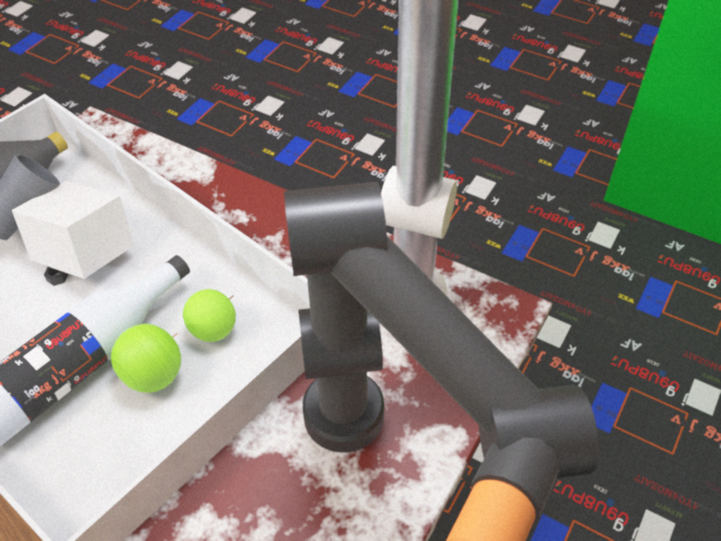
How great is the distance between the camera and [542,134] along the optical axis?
215.1 centimetres

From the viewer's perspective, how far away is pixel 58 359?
89.8 cm

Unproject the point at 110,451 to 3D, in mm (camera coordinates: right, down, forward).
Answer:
(-284, 206, 899)

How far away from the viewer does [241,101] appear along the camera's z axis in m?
2.25

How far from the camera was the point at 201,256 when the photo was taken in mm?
1082

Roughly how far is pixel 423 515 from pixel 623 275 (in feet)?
3.79

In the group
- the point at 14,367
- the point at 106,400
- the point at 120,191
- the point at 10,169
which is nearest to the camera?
the point at 14,367

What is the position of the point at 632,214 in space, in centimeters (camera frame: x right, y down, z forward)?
(67.4, -13.9, 196.1)

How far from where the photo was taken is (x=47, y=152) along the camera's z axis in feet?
3.74

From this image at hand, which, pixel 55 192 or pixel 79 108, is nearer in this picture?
pixel 55 192

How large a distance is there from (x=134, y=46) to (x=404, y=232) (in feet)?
5.95

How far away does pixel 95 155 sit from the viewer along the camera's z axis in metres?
1.19

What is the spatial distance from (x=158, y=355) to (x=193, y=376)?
7.6 cm

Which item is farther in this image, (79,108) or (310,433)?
(79,108)

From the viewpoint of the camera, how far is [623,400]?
1631mm

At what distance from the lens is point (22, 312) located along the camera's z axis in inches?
40.34

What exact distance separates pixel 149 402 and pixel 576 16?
2.06 meters

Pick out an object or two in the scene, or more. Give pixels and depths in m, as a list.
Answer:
- box [74, 228]: 0.974 m
